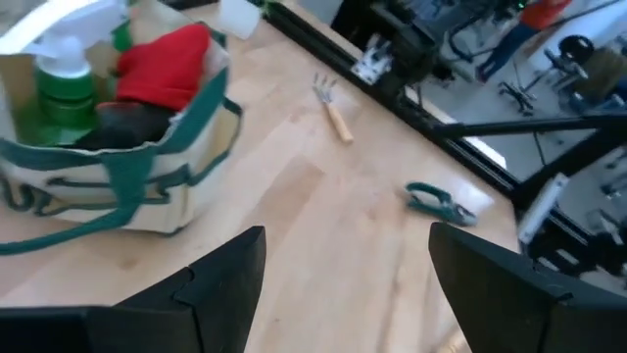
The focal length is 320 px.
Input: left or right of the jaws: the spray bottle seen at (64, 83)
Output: Left.
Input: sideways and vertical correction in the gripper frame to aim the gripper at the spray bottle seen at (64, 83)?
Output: 17.2 cm left and 4.4 cm up.
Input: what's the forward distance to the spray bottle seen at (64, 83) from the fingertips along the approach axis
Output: 11.3 cm.
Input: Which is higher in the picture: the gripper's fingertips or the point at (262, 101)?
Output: The point at (262, 101).
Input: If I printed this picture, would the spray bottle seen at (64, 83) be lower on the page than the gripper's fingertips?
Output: No.
